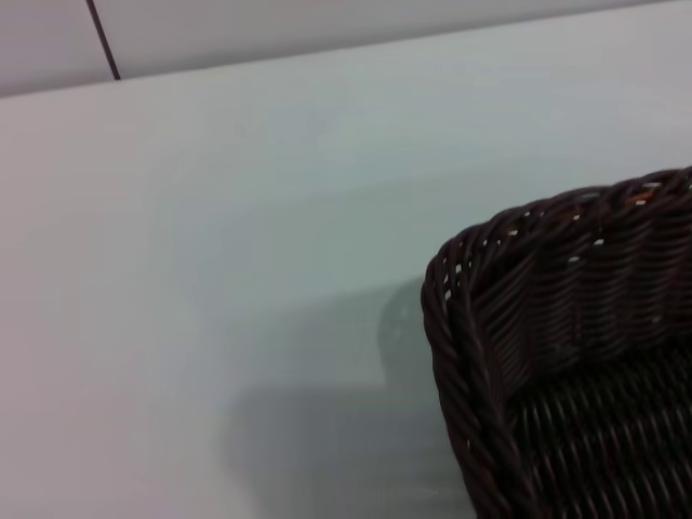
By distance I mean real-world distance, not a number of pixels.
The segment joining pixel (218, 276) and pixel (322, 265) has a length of 1.9 inches.
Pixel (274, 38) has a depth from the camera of 16.2 inches.
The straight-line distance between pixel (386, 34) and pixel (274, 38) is 2.9 inches.
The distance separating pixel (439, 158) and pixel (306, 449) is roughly 6.8 inches.
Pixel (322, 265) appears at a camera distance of 12.1 inches.
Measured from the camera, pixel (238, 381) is 10.6 inches away.
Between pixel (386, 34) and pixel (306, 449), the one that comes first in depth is pixel (306, 449).
